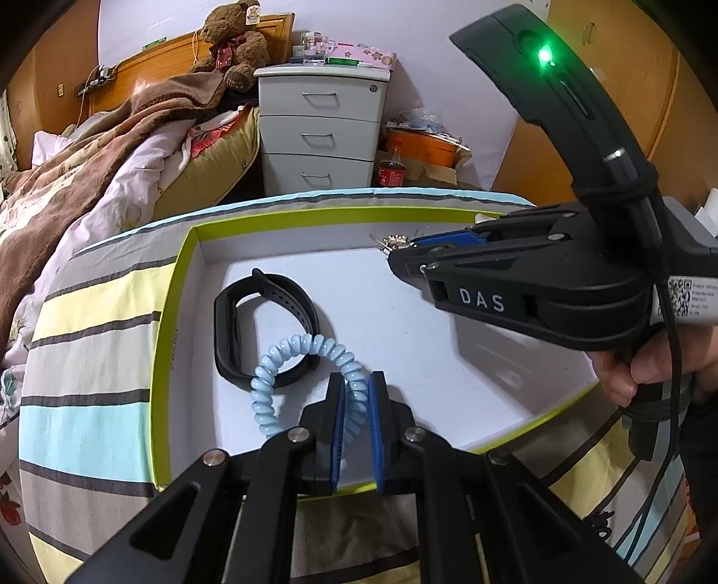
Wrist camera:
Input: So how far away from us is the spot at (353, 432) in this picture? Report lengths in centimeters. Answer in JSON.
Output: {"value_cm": 11.4}
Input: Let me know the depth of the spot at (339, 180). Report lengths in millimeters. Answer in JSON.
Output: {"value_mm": 872}
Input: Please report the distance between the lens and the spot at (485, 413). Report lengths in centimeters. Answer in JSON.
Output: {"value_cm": 13.1}
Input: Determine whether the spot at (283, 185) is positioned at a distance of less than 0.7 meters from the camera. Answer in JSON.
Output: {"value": false}
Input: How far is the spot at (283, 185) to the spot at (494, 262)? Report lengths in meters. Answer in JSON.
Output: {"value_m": 0.964}
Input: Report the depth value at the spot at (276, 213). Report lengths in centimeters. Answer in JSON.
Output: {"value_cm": 15.9}
